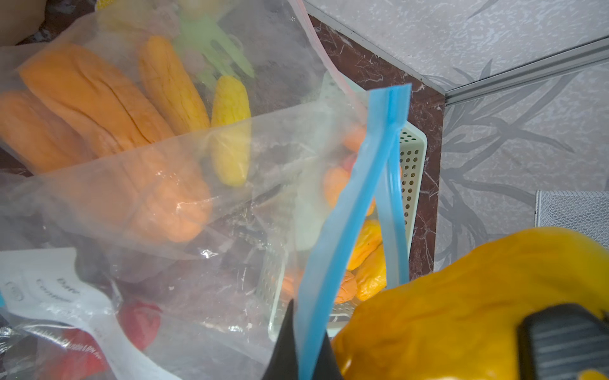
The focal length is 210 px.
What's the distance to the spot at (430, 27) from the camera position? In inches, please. 16.7in from the camera.
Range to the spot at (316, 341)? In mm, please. 69mm or so.
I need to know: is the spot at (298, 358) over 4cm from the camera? Yes
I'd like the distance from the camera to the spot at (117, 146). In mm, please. That's 157mm.
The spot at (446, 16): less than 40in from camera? Yes
